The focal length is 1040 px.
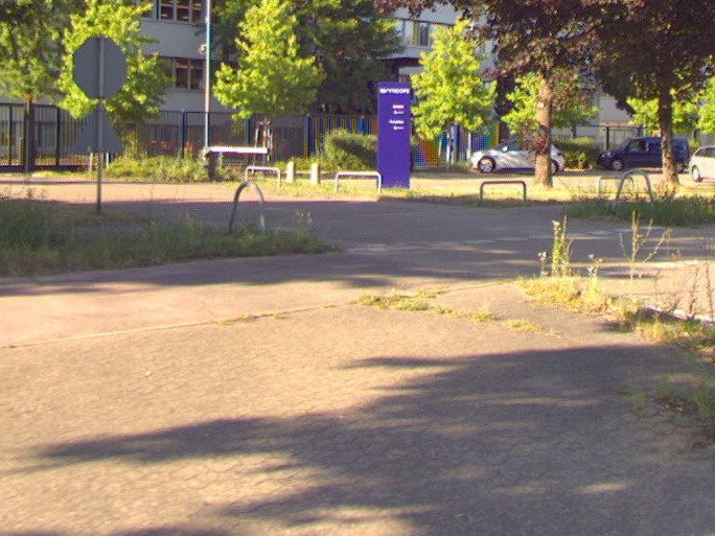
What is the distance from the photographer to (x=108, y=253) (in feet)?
34.1

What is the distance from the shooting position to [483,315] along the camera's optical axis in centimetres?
826

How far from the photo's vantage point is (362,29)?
5367cm

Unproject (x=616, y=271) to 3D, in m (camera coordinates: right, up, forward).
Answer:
(2.71, -0.01, 11.19)

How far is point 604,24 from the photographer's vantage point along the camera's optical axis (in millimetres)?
25667

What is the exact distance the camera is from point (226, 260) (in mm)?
10467

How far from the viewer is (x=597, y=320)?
27.2ft

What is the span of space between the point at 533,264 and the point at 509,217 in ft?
18.6

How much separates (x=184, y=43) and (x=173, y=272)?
161 ft

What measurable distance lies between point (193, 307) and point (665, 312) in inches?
145

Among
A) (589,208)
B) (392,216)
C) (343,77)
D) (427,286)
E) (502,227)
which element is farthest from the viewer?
(343,77)

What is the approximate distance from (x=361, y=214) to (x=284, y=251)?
541 cm

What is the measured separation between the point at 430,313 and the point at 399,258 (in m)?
3.02

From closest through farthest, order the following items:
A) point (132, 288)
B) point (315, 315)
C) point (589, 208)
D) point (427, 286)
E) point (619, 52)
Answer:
point (315, 315), point (132, 288), point (427, 286), point (589, 208), point (619, 52)

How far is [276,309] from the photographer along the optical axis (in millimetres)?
8287

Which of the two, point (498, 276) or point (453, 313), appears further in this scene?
point (498, 276)

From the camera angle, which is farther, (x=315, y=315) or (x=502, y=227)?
(x=502, y=227)

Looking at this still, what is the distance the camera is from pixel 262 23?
125 ft

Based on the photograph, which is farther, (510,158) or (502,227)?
(510,158)

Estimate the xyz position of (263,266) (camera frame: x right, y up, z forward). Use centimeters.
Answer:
(-94, 2, 1034)

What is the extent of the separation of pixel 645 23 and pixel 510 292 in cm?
1784

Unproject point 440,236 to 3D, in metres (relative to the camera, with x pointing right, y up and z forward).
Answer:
(1.08, 0.41, 13.74)

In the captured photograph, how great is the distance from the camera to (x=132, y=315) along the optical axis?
787cm
